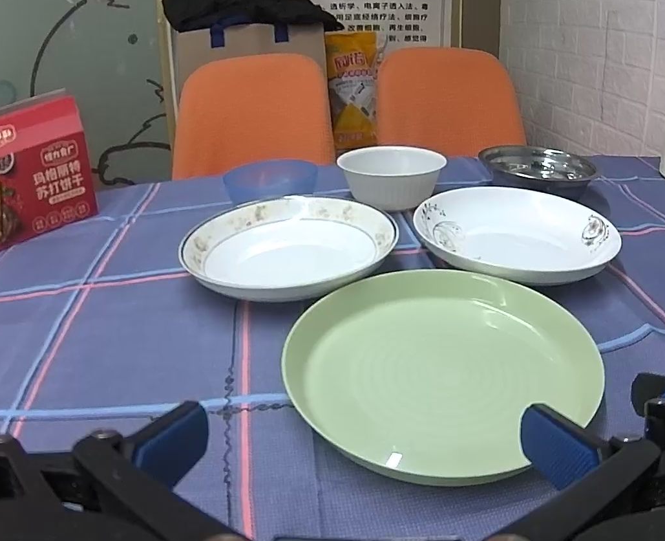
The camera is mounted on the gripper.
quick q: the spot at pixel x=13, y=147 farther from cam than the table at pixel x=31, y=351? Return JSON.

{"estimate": true}

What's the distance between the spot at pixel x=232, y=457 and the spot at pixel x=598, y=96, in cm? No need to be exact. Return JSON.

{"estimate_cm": 111}

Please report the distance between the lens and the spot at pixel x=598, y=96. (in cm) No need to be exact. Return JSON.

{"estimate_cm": 95}

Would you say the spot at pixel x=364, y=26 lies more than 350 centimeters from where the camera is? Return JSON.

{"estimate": false}

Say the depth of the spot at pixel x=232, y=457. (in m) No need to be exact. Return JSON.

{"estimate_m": 0.23}

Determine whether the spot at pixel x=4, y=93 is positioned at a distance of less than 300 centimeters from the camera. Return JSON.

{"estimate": true}

